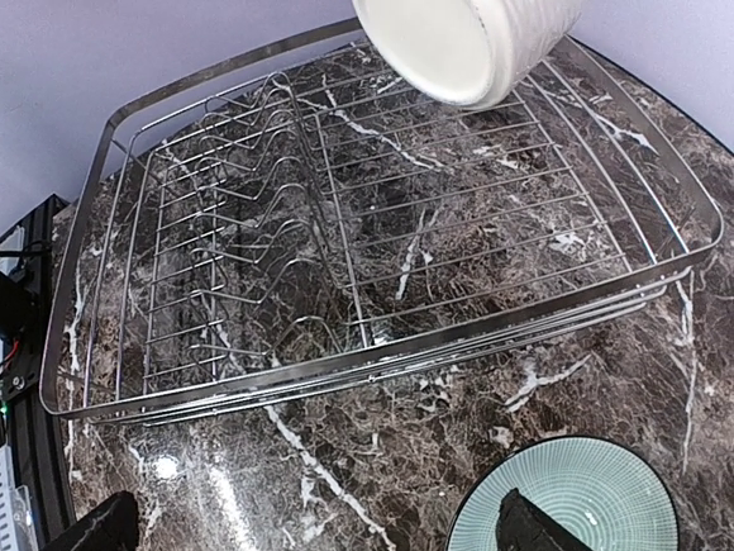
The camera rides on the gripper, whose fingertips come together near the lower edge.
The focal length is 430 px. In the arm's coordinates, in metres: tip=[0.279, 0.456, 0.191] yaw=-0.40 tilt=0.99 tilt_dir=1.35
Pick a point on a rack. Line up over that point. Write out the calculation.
Rack: pixel (344, 231)
Where the gripper would land: (394, 526)
Error right in the image ≈ -0.024 m
Error up in the image ≈ 0.230 m
Image right, in the arm's axes = (cos(yaw), sin(yaw)) = (cos(-0.40), sin(-0.40)) = (0.921, -0.389)
Image up, in the arm's axes = (-sin(yaw), cos(yaw)) = (0.389, 0.921)
Move = error right · image right + error up · image up = -0.024 · (0.921, -0.389) + 0.230 · (0.389, 0.921) = (0.067, 0.221) m
New position = tip + move = (0.279, 0.456) + (0.067, 0.221) = (0.346, 0.677) m
Distance to move = √(0.067² + 0.221²) = 0.231 m
Lined up already (within 0.02 m)? 0.231 ≥ 0.02, so no
